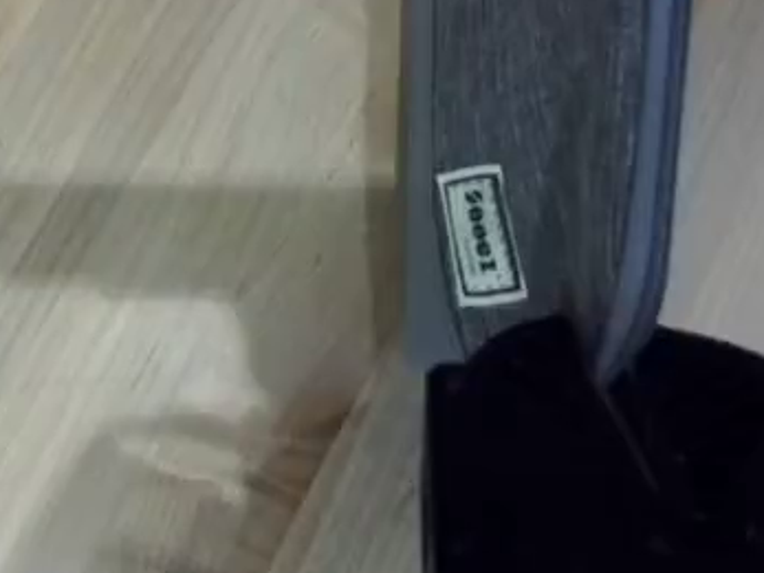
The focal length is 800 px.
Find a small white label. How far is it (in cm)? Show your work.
Position in the image: (487, 269)
Endpoints: (470, 167), (493, 304)
Span in pixels = sqrt((493 - 470)^2 + (304 - 167)^2) = 139 px
Physical span: about 3.5 cm
Depth = focal length * physical span / span in pixels = 800 * 3.5 / 139 = 20.1 cm
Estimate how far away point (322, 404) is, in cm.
24.7
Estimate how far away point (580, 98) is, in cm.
18.2
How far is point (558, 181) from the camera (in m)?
0.19
